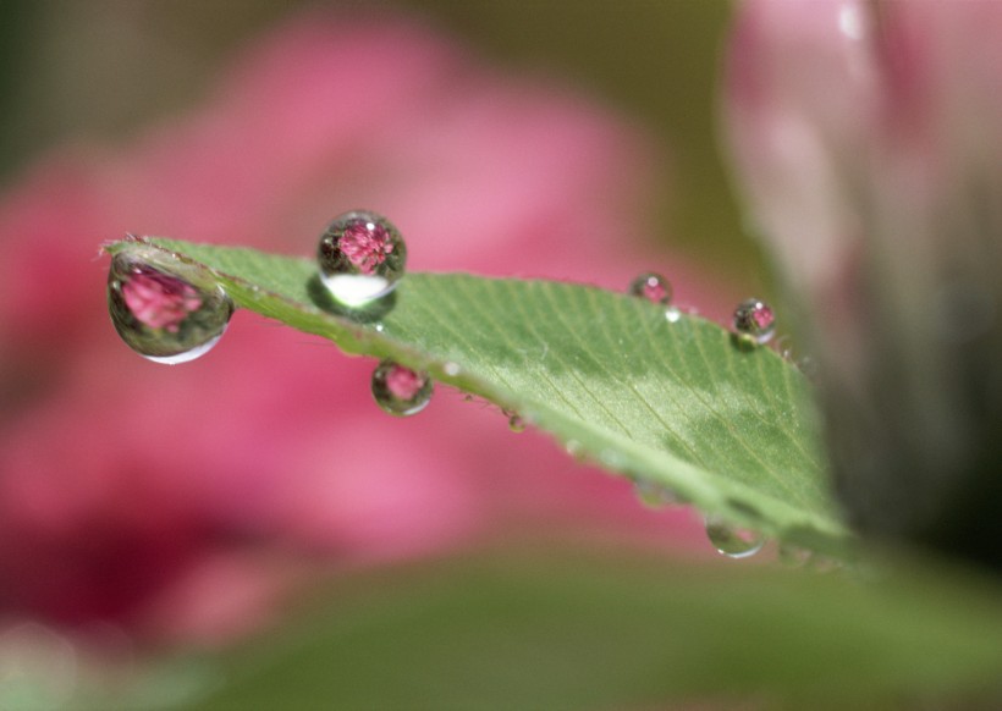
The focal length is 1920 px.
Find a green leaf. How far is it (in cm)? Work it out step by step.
Location: (583, 379)
Endpoints: (113, 244), (821, 464)
Size in the image = √((821 - 113)² + (464 - 244)²) = 741 px
Actual size ≈ 1.9 cm
Depth = focal length · actual size / size in the image = 1920 · 1.9 / 741 = 4.9 cm
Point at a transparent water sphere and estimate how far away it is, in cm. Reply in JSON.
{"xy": [165, 306], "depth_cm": 5.1}
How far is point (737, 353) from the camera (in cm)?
5.1
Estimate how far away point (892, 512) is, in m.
0.043
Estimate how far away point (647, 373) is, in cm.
4.9
